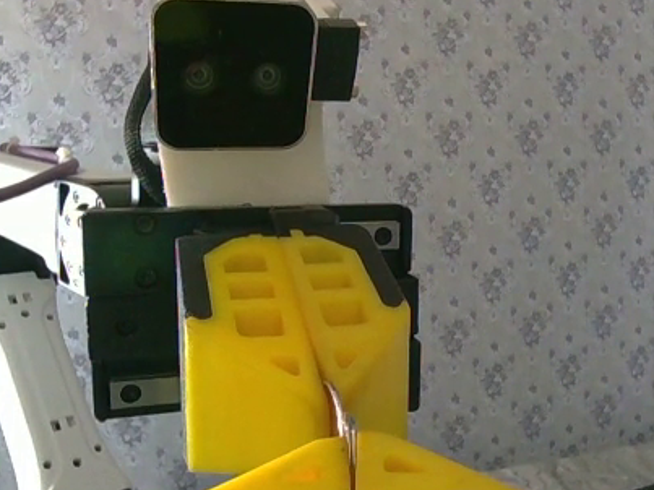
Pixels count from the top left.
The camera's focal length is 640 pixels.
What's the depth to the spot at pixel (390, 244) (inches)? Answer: The spot at pixel (390, 244) sits about 8.2 in away.
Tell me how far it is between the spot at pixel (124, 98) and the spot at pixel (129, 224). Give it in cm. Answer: About 58.6 cm, straight-line.
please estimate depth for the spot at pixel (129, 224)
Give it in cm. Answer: Close to 17.4 cm.
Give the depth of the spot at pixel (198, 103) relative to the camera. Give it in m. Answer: About 0.174 m from the camera.
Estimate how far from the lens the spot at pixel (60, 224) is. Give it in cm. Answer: Depth: 33.8 cm.
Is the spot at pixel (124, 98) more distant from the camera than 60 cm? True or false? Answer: true
